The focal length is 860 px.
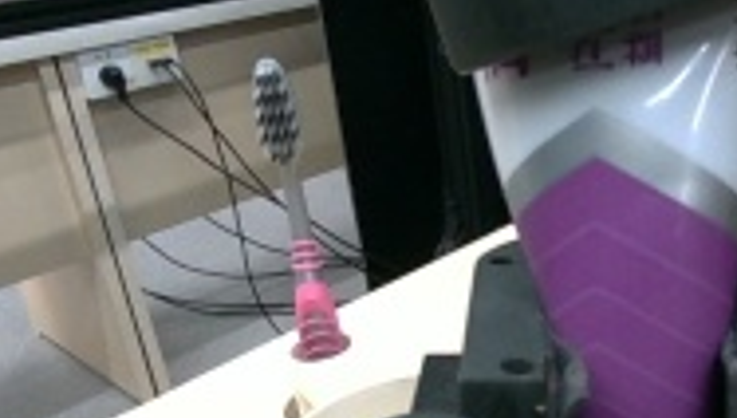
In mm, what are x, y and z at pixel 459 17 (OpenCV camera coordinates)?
(8, -17, 79)

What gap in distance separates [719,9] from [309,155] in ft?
5.840

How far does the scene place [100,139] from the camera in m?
1.563

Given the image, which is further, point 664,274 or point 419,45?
point 419,45

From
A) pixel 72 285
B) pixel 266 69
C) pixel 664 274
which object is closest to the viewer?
pixel 664 274

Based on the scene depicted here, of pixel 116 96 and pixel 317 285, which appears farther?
pixel 116 96

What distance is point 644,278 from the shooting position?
7.3cm

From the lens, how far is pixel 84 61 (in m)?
1.505

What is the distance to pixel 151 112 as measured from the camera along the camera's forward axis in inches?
62.97

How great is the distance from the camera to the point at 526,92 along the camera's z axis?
0.074 meters

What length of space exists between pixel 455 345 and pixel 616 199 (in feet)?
1.318

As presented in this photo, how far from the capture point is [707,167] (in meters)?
0.069

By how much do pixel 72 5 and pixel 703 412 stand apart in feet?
3.560

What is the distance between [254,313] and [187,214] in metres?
0.394

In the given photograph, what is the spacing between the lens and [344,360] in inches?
10.54

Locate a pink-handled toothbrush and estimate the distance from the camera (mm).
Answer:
(289,199), 273 mm

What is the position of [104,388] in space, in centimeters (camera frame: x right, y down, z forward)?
(-50.4, 35.6, 181.0)

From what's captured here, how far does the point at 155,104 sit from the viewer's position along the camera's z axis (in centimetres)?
160.1
